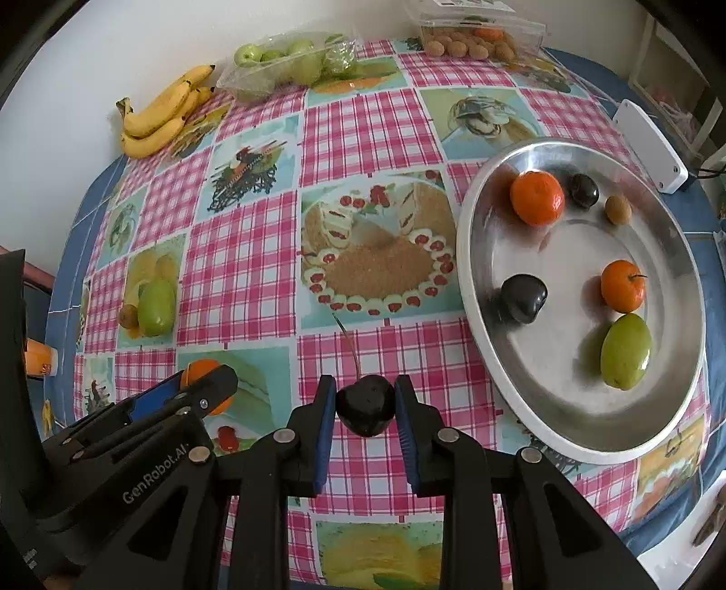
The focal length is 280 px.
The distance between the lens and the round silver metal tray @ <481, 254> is 6.0 inches.
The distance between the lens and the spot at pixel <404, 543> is 5.1 inches.
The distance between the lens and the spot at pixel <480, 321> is 5.1 inches.
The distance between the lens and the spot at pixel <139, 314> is 7.4 inches.
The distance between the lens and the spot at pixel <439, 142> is 7.9 inches.
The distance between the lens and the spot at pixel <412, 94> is 8.6 inches.
